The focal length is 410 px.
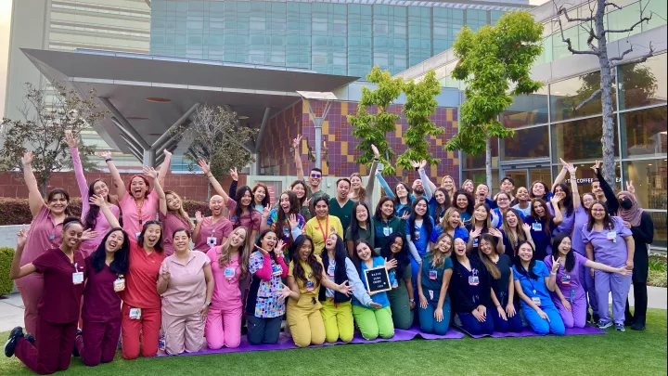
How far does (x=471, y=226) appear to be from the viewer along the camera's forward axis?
5.95m

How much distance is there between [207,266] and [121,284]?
909 mm

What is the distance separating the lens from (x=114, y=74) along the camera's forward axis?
15516mm

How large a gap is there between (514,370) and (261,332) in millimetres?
2837

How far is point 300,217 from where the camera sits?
18.6 ft

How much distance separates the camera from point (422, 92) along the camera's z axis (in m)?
15.1

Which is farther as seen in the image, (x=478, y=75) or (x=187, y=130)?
(x=187, y=130)

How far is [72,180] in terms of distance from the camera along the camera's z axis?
1594cm

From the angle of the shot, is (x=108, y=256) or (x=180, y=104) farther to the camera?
(x=180, y=104)

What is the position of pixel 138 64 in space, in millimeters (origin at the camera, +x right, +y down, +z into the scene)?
(-7102, -4487, 14945)

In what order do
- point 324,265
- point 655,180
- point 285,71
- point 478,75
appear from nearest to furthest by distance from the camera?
1. point 324,265
2. point 655,180
3. point 478,75
4. point 285,71

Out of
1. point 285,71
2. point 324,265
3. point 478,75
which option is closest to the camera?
point 324,265

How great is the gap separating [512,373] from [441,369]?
703mm

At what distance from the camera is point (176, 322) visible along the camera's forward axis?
467cm

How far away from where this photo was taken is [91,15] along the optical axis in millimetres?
69625

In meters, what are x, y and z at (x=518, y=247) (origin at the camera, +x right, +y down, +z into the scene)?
(2.55, 0.82, 5.70)

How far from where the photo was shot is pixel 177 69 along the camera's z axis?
1548 centimetres

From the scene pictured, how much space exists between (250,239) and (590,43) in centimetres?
1015

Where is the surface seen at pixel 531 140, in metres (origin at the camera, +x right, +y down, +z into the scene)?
(7.68, -1.84, 16.00)

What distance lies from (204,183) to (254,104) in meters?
4.91

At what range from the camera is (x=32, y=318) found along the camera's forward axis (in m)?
4.41

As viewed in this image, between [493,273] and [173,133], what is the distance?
19.2 meters

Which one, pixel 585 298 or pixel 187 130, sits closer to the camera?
pixel 585 298
